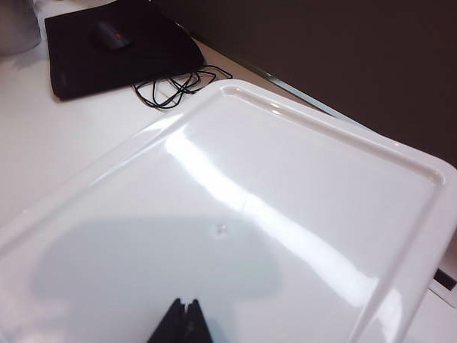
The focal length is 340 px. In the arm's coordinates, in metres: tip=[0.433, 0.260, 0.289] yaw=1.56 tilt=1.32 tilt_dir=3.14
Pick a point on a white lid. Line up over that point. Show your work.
White lid: at (73, 273)
Where the gripper would land: (189, 327)
Offset right in the picture ~ -0.040 m
Offset up in the picture ~ 0.017 m
Picture right, in the arm's axes = (cos(yaw), sin(yaw)) = (cos(1.56), sin(1.56)) = (0.011, 1.000)
Picture up, in the arm's axes = (-sin(yaw), cos(yaw)) = (-1.000, 0.011)
Move = offset right * picture right + offset up * picture up = -0.040 * (0.011, 1.000) + 0.017 * (-1.000, 0.011) = (-0.017, -0.040) m
Target = tip + move = (0.433, 0.260) + (-0.017, -0.040) = (0.416, 0.220) m
Length of the move = sqrt((-0.017)**2 + (-0.040)**2) = 0.043 m
Lined up to begin with (within 0.02 m)? 0.043 >= 0.02, so no
